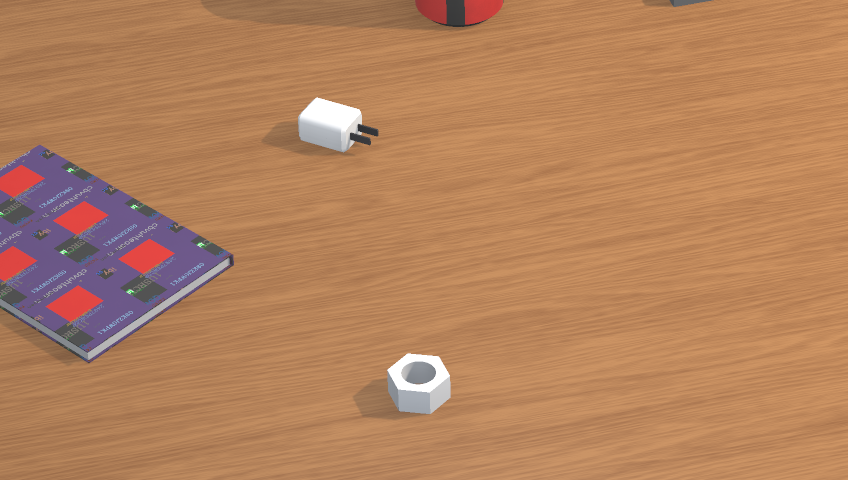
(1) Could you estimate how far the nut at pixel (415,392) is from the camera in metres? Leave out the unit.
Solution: 1.87
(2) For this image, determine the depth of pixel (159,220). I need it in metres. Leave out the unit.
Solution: 2.04
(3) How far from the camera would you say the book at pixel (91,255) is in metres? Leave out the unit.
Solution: 2.01
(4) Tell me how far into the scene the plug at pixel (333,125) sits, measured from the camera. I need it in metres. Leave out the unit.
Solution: 2.10
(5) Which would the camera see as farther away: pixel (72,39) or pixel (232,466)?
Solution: pixel (72,39)
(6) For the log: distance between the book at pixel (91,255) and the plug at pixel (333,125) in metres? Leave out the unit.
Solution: 0.23
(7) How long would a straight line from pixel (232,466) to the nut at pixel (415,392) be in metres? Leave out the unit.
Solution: 0.14
